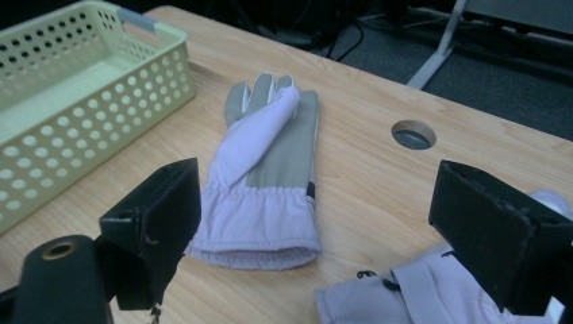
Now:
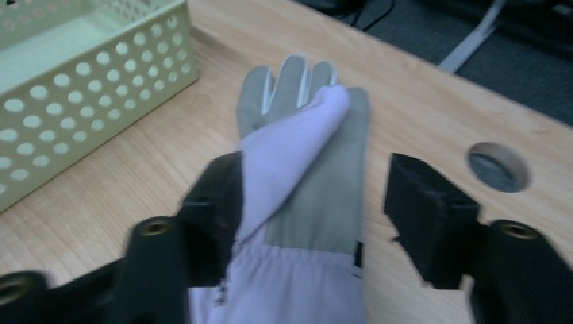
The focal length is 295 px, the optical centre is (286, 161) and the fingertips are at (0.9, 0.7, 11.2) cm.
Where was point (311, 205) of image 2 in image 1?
[277, 163]
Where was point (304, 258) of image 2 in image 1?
[273, 192]
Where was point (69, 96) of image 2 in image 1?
[98, 114]
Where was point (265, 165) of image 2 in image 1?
[242, 141]
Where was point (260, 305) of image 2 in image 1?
[243, 221]
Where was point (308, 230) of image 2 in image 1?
[275, 176]
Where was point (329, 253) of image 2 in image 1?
[289, 188]
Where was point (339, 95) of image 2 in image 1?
[292, 91]
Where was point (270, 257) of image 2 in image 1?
[251, 193]
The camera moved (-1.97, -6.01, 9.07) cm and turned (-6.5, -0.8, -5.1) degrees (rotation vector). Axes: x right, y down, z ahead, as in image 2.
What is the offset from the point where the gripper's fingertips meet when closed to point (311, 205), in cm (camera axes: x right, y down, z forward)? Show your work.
Same point in image 1: (277, 163)
Lens distortion: small
With the camera's turn undone = (277, 163) rotated by (6.5, 0.8, 5.1) degrees = (282, 129)
Parallax in y = 129 − 205 = -76 px
Pixels from centre = 129 − 161 = -32 px
Depth = (focal length × move down − pixels from centre × move ahead) ÷ parallax = (295 × (-6.01) − (-32) × 9.07) ÷ (-76) = (-1772.95 − (-290.24)) ÷ (-76) = -1482.71 ÷ (-76) = 19.5 cm
Right of the camera = (x − centre x) × depth ÷ focal length = (311 − 286) × 19.5 ÷ 295 = 1.7 cm
Down from the camera = (y − centre y) × depth ÷ focal length = (205 − 161) × 19.5 ÷ 295 = 2.9 cm
From the fingertips = (right, down, depth) − fingertips = (1.7, 2.9, 19.5) − (0.9, 0.7, 11.2) = (0.8, 2.2, 8.3) cm
Would closing now pinch that exact spot? no
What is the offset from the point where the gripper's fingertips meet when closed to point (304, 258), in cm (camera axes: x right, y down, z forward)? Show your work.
Same point in image 1: (273, 192)
Lens distortion: small
With the camera's turn undone = (273, 192) rotated by (6.5, 0.8, 5.1) degrees = (276, 157)
Parallax in y = 157 − 258 = -101 px
Pixels from centre = 157 − 161 = -4 px
Depth = (focal length × move down − pixels from centre × move ahead) ÷ parallax = (295 × (-6.01) − (-4) × 9.07) ÷ (-101) = (-1772.95 − (-36.28)) ÷ (-101) = -1736.67 ÷ (-101) = 17.2 cm
Right of the camera = (x − centre x) × depth ÷ focal length = (304 − 286) × 17.2 ÷ 295 = 1.0 cm
Down from the camera = (y − centre y) × depth ÷ focal length = (258 − 161) × 17.2 ÷ 295 = 5.7 cm
From the fingertips = (right, down, depth) − fingertips = (1.0, 5.7, 17.2) − (0.9, 0.7, 11.2) = (0.1, 5.0, 6.0) cm
Would closing now pinch that exact spot? no
